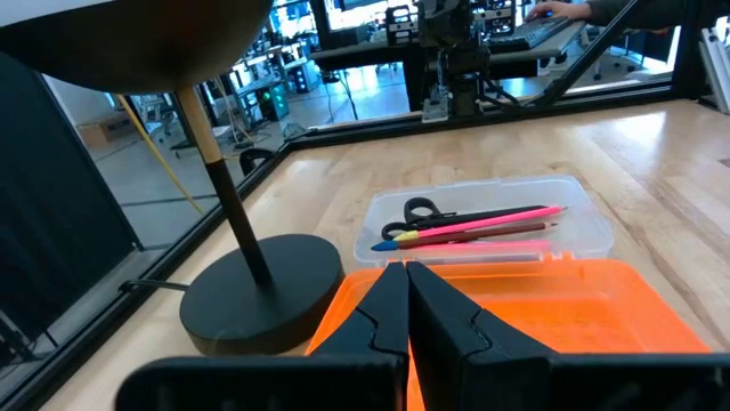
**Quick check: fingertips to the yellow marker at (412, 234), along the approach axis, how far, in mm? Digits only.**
232

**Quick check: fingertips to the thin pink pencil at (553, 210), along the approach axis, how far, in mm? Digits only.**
228

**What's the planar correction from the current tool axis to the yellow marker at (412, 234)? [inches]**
right by 1.3 / down by 3.5

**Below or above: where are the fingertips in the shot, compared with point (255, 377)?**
above

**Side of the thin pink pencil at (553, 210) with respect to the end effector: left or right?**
right

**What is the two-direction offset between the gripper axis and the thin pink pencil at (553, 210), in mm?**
right by 163 / down by 63

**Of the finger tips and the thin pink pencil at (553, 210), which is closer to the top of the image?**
the thin pink pencil at (553, 210)

